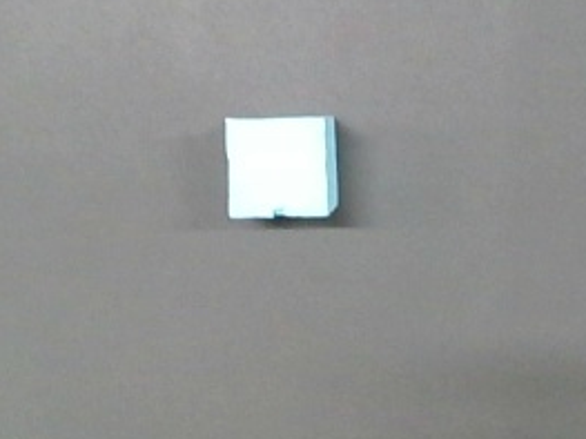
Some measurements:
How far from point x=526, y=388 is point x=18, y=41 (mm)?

413 mm

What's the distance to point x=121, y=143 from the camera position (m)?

0.592 m

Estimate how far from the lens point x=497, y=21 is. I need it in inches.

21.7 in

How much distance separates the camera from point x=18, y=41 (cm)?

59.5 cm

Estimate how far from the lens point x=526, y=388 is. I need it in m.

0.570 m

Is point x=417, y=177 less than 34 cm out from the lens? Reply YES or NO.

NO

